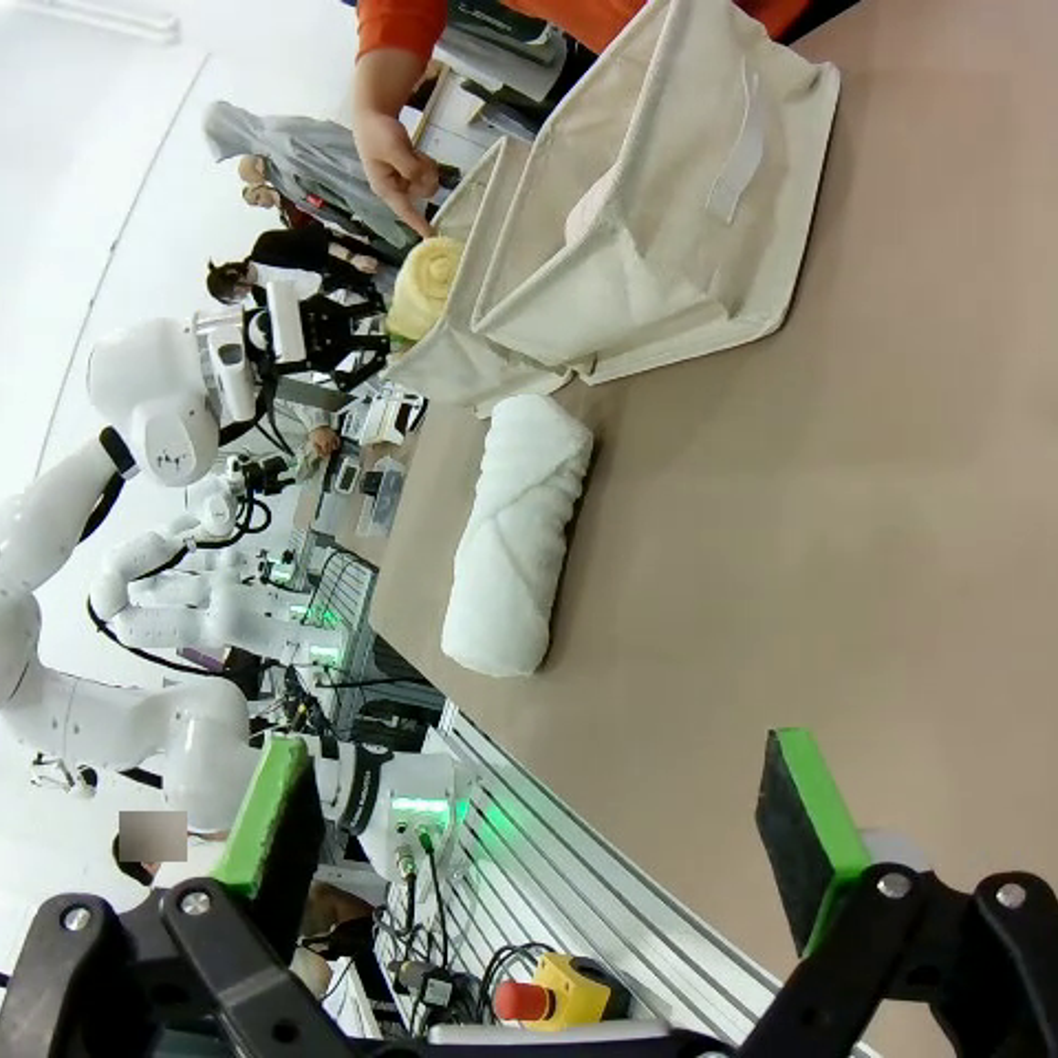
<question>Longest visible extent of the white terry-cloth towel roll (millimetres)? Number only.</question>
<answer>216</answer>
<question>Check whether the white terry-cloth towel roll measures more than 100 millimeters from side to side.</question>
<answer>No.</answer>
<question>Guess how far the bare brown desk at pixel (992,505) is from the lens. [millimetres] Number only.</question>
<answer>290</answer>
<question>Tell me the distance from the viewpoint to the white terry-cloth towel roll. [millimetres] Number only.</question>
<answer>591</answer>
